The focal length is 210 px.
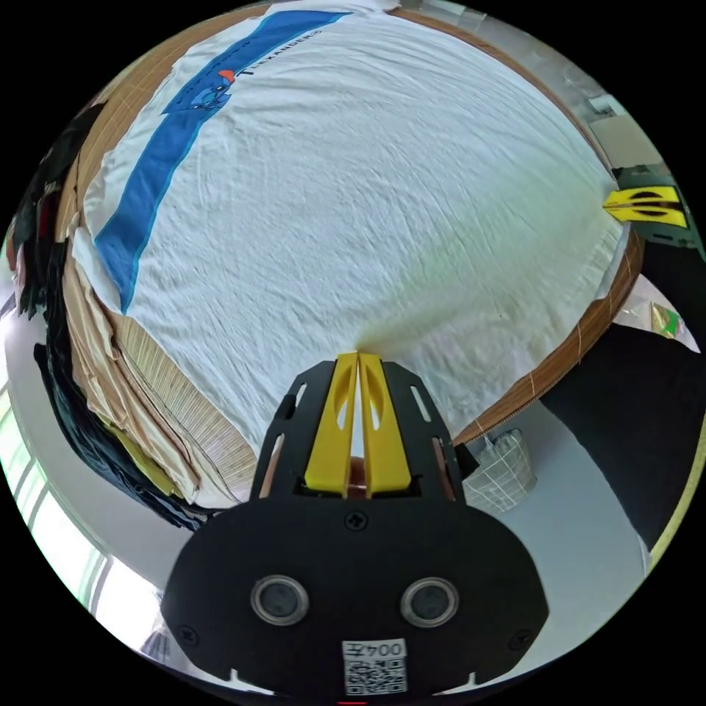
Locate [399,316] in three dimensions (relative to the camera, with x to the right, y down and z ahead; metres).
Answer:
(0.035, -0.036, 0.165)

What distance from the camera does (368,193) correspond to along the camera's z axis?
134 mm

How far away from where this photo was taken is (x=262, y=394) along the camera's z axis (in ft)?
0.710

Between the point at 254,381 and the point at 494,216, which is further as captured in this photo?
the point at 254,381

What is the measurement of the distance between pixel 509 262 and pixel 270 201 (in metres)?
0.214

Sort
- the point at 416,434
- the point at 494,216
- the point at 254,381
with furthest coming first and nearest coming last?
the point at 254,381 → the point at 494,216 → the point at 416,434

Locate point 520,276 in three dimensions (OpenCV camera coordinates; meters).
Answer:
(0.138, -0.070, 0.133)

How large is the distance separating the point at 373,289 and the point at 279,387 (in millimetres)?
136

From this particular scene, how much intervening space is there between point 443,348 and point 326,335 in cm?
10.2

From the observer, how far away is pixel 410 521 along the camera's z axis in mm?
45

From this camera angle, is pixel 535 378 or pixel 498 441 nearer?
pixel 535 378

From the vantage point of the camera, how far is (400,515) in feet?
0.154

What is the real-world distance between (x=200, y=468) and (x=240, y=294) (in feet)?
1.235

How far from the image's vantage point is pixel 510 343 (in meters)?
0.149

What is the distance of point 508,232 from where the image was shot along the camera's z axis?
0.124 meters

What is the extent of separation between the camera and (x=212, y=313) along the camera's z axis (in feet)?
0.636

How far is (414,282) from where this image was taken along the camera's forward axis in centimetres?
15.5

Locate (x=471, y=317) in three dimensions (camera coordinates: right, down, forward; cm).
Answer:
(9.3, -3.5, 15.1)

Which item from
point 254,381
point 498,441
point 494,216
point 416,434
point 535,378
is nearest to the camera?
point 416,434

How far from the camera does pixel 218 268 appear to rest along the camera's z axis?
0.174 metres

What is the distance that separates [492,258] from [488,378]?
0.102 meters

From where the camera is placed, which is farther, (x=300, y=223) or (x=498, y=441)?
(x=498, y=441)
